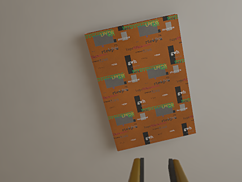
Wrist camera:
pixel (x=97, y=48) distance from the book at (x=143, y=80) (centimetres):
7.9
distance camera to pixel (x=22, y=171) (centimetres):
38.3
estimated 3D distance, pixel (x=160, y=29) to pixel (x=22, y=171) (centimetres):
31.2
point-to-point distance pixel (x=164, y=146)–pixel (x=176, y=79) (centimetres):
12.1
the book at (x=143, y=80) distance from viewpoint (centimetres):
31.2
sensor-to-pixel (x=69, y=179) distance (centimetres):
38.9
